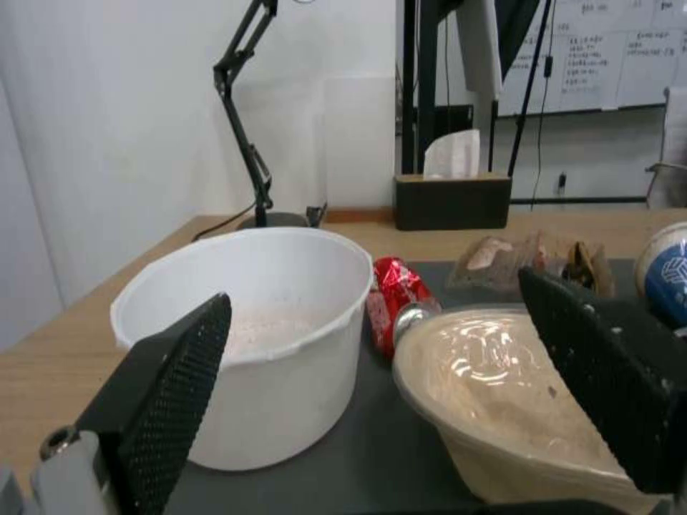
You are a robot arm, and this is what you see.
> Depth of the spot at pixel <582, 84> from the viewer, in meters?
around 2.35 m
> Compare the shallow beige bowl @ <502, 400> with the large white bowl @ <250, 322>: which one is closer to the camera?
the shallow beige bowl
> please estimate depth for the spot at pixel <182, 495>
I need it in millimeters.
around 254 mm
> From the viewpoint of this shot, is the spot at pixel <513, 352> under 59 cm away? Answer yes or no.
yes
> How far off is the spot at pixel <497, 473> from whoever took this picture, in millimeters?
around 212 mm
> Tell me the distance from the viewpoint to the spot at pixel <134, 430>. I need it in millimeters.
around 71 mm
